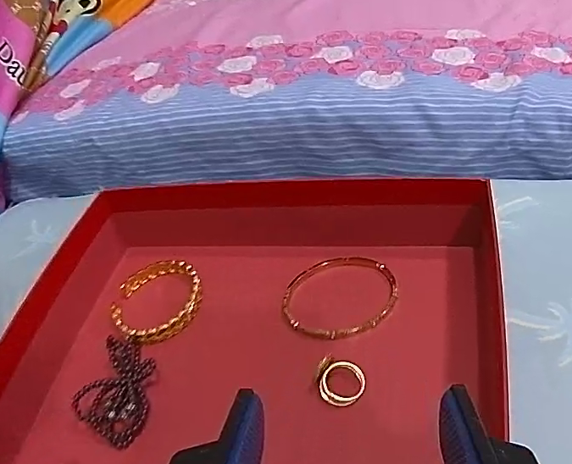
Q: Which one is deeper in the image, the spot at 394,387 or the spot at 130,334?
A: spot at 130,334
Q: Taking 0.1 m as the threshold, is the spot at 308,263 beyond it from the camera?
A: Yes.
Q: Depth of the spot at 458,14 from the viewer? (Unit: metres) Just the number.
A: 0.497
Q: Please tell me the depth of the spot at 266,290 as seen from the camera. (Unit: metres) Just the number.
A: 0.295
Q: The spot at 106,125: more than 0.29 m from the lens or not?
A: Yes.
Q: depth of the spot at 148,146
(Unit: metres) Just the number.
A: 0.436
